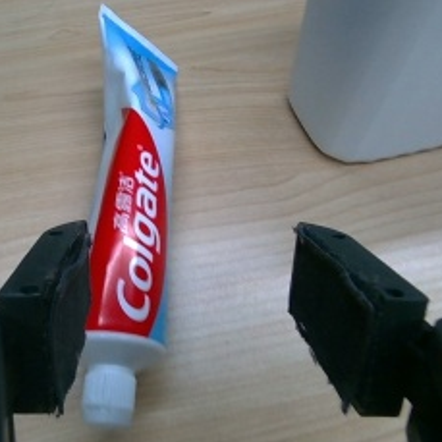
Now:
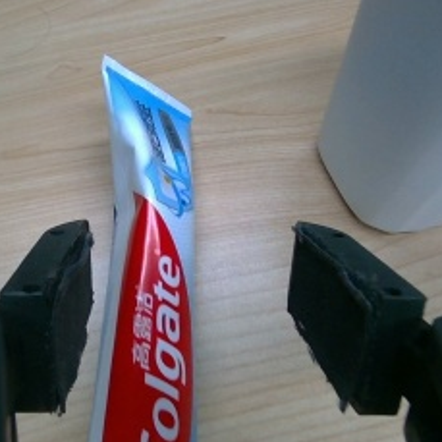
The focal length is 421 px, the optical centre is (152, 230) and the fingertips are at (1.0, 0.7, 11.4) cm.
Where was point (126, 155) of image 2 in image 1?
[116, 80]
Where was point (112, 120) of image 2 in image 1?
[106, 55]
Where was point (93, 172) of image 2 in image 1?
[86, 112]
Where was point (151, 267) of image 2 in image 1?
[133, 158]
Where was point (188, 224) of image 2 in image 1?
[168, 138]
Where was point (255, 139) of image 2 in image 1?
[233, 90]
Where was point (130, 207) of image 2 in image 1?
[118, 122]
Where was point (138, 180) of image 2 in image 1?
[126, 95]
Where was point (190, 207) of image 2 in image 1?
[171, 126]
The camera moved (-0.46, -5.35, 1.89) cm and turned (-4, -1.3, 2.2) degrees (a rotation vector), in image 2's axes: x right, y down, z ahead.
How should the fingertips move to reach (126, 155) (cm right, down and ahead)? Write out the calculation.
In image 1: (116, 80)
Lens distortion: small
Corrected for the turn = (116, 80) rotated by (4, 1.3, -2.2) degrees = (118, 48)
Parallax in y = 48 - 155 = -107 px
Pixels from centre = 48 - 230 = -182 px
Depth = (focal length * move down - pixels from centre * move ahead) / parallax = (421 * (-5.35) - (-182) * 1.89) / (-107) = (-2252.35 - (-343.98)) / (-107) = -1908.37 / (-107) = 17.8 cm
Right of the camera = (x - centre x) * depth / focal length = (126 - 152) * 17.8 / 421 = -1.1 cm
Down from the camera = (y - centre y) * depth / focal length = (155 - 230) * 17.8 / 421 = -3.2 cm
From the fingertips = (right, down, depth) - fingertips = (-1.1, -3.2, 17.8) - (1.0, 0.7, 11.4) = (-2.1, -3.9, 6.4) cm
Would the fingertips close on that exact spot? no
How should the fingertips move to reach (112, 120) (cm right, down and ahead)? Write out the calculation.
In image 1: (106, 55)
Lens distortion: small
Corrected for the turn = (106, 55) rotated by (4, 1.3, -2.2) degrees = (107, 22)
Parallax in y = 22 - 120 = -98 px
Pixels from centre = 22 - 230 = -208 px
Depth = (focal length * move down - pixels from centre * move ahead) / parallax = (421 * (-5.35) - (-208) * 1.89) / (-98) = (-2252.35 - (-393.12)) / (-98) = -1859.23 / (-98) = 19.0 cm
Right of the camera = (x - centre x) * depth / focal length = (112 - 152) * 19.0 / 421 = -1.8 cm
Down from the camera = (y - centre y) * depth / focal length = (120 - 230) * 19.0 / 421 = -5.0 cm
From the fingertips = (right, down, depth) - fingertips = (-1.8, -5.0, 19.0) - (1.0, 0.7, 11.4) = (-2.8, -5.7, 7.6) cm
Would the fingertips close on that exact spot? no
